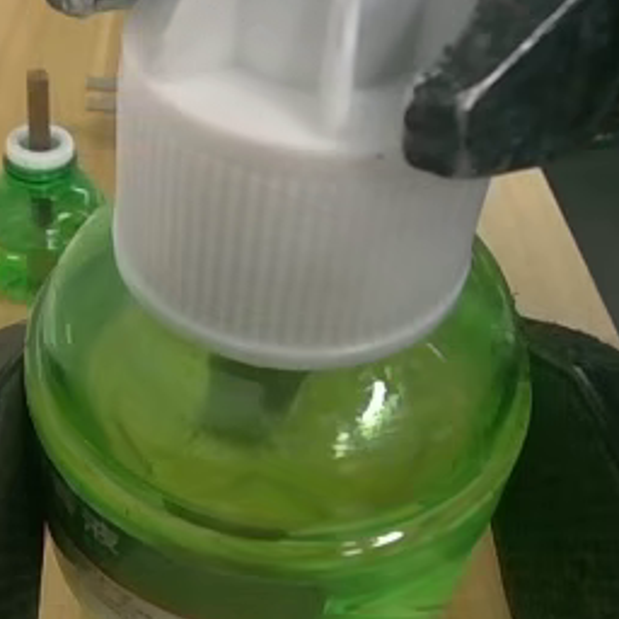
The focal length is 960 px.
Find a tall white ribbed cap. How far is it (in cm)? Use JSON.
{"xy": [281, 235], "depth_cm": 5.8}
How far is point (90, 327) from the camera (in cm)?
7.2
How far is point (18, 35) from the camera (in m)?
0.455
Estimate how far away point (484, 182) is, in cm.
6.2
